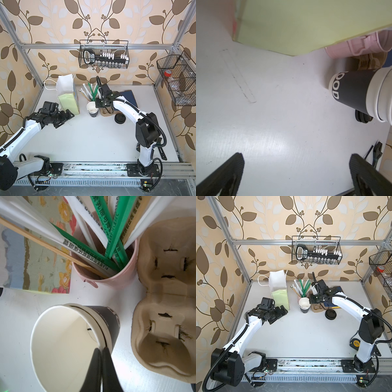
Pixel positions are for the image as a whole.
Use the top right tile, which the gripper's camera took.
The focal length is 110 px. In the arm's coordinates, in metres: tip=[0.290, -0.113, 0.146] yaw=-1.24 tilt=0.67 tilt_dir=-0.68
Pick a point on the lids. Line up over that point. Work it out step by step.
Lids: pixel (361, 117)
Spot straight below the gripper: (255, 118)
Gap right in the picture ≈ 0.347 m
Gap up in the picture ≈ -0.047 m
Picture right, in the arm's axes = (cos(yaw), sin(yaw)) = (cos(-1.24), sin(-1.24)) = (0.325, -0.946)
Picture up, in the arm's axes = (-sin(yaw), cos(yaw)) = (0.946, 0.325)
Move = gap right × picture right + gap up × picture up = 0.347 × (0.325, -0.946) + (-0.047) × (0.946, 0.325) = (0.068, -0.344) m
New position = tip + move = (0.290, -0.113) + (0.068, -0.344) = (0.358, -0.457) m
Distance to move = √(0.068² + (-0.344)²) = 0.351 m
Lined up before the move (within 0.02 m)? 0.351 ≥ 0.02, so no
